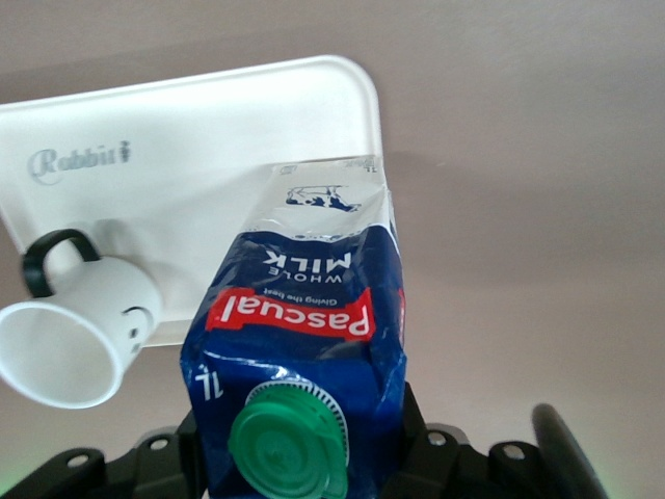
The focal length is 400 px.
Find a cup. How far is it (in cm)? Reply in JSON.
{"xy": [70, 340], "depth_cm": 31.2}
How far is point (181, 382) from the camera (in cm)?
40.4
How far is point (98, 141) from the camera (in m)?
0.299
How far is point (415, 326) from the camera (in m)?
0.370
